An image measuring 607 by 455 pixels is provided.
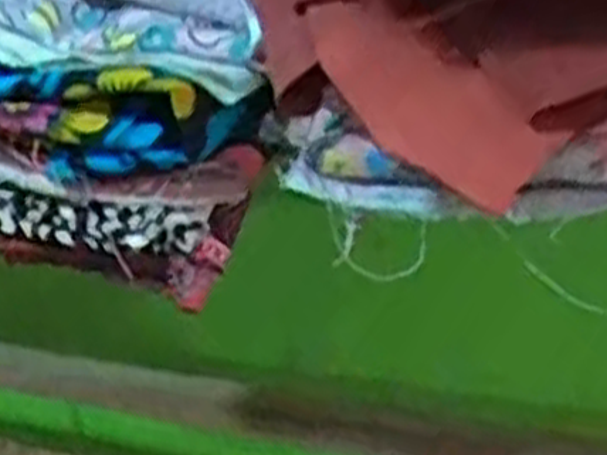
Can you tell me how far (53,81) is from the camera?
452 millimetres

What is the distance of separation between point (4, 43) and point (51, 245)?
104 millimetres

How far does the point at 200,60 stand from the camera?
43.2cm

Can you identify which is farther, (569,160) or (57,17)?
(57,17)

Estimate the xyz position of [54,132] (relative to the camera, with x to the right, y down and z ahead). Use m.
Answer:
(-0.105, -0.040, 0.468)

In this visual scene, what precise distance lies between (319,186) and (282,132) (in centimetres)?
2.8

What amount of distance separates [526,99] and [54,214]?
256mm

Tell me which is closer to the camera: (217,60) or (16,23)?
(217,60)

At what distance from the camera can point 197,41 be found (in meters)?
0.445

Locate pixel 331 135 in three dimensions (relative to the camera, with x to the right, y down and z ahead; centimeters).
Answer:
(1.0, -3.5, 43.0)

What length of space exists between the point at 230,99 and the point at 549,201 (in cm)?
12.5

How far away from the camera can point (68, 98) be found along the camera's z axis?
449 millimetres

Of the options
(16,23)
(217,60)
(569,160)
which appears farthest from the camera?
(16,23)

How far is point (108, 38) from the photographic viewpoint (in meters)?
0.465

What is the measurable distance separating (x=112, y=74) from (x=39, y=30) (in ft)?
0.223

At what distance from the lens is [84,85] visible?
0.445 metres

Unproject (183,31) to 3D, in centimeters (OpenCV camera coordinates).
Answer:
(-4.8, -7.9, 45.0)

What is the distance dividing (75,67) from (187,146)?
0.065 meters

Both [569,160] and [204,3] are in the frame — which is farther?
[204,3]

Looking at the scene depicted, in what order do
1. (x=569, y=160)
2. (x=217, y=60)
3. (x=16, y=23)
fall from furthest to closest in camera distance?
(x=16, y=23) > (x=217, y=60) > (x=569, y=160)

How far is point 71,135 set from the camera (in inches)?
18.18

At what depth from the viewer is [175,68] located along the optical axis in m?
0.434

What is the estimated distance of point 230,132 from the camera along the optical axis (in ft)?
1.463
